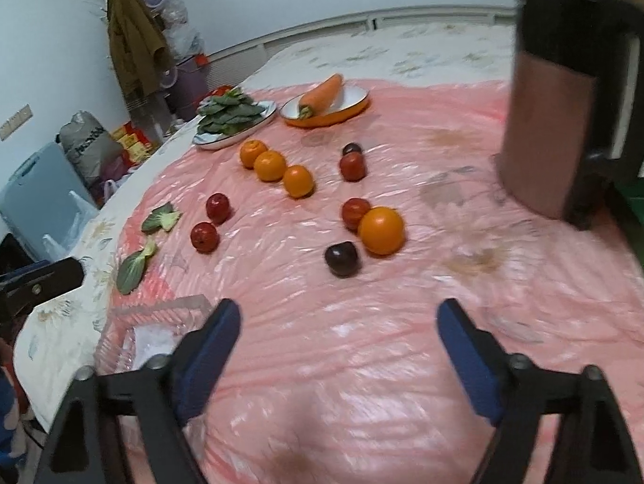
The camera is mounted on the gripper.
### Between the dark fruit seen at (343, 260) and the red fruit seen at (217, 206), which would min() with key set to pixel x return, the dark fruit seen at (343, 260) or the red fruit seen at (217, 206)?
the red fruit

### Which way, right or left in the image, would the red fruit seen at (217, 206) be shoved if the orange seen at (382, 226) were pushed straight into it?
left

